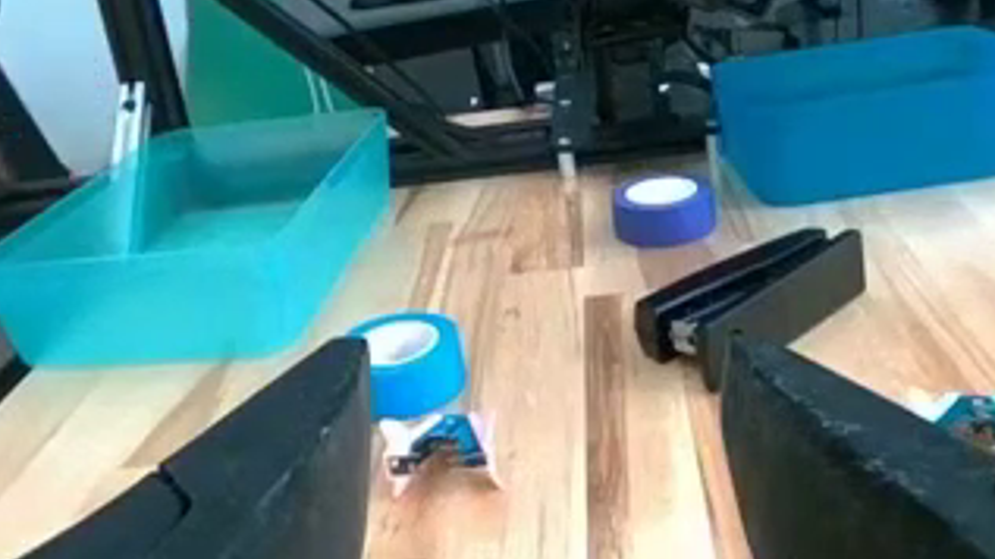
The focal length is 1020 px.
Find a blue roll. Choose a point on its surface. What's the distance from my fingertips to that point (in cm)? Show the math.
Where the fingertips would meet: pixel (563, 376), depth ≈ 10.9 cm
Blue roll: pixel (666, 205), depth ≈ 59.7 cm
Forward = object depth - fingertip depth = 59.7 - 10.9 = 48.8 cm
Right of the fingertips ≈ 10.8 cm
Down from the fingertips ≈ -1.7 cm
Straight-line distance = √(forward² + right² + down²) = √(48.8² + 10.8² + (-1.7)²) = 50.0 cm
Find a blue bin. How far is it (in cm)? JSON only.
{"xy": [902, 111], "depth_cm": 59.6}
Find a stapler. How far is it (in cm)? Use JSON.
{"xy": [783, 284], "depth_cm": 47.2}
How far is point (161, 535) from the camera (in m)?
0.065
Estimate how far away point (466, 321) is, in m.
0.555
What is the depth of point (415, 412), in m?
0.469
